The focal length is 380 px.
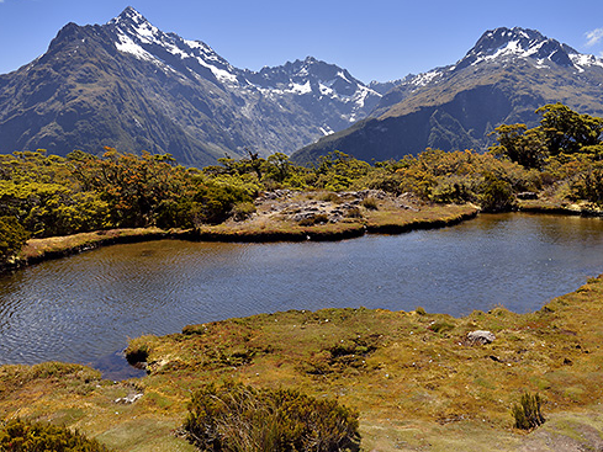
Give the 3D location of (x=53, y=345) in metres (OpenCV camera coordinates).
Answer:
(-15.77, 7.64, 26.39)

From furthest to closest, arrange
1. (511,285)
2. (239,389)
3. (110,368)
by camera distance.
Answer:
1. (511,285)
2. (110,368)
3. (239,389)

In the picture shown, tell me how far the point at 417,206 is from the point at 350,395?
63.9 metres

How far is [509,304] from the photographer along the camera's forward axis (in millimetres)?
28207

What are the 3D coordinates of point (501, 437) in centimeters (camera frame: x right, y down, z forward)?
(663, 702, 1234)

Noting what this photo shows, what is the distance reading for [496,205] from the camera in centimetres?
7586

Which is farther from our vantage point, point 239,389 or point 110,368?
point 110,368

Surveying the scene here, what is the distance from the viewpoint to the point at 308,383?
58.9 ft

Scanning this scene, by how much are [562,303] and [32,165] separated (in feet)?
275

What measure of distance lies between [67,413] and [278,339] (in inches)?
409

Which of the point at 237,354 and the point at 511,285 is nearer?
the point at 237,354

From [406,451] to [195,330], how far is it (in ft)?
54.3

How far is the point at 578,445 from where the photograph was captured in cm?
1144

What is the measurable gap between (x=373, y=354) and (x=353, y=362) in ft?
4.51

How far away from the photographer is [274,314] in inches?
1072

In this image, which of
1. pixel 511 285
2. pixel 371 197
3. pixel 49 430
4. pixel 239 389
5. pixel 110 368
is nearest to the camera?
pixel 49 430

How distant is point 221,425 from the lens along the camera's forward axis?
40.8ft

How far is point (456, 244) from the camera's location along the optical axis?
47.9 meters

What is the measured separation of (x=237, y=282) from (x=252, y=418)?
24.8 m

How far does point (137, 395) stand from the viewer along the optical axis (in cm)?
1832

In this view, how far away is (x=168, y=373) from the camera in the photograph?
20.4 m

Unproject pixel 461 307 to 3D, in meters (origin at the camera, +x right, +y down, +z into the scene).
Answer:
(12.22, 6.19, 28.32)

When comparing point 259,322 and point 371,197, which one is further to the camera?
point 371,197
